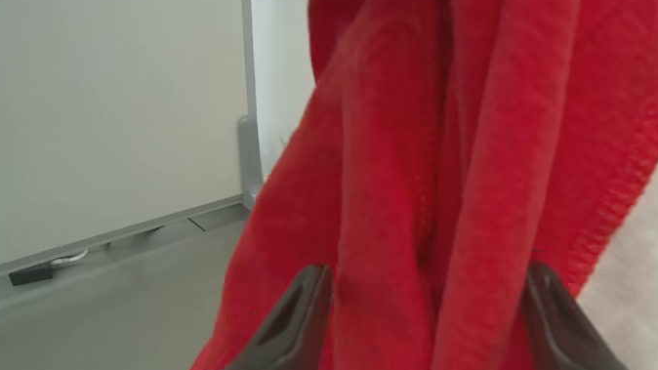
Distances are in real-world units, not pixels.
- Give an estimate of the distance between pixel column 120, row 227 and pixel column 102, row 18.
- 0.304 metres
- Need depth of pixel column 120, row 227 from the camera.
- 0.830 metres
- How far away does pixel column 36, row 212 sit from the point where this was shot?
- 0.746 metres
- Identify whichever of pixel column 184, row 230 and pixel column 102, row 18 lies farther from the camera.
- pixel column 184, row 230
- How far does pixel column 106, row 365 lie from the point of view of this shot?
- 0.682 metres
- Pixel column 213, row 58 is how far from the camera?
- 0.822 metres
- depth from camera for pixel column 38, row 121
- 0.716 metres
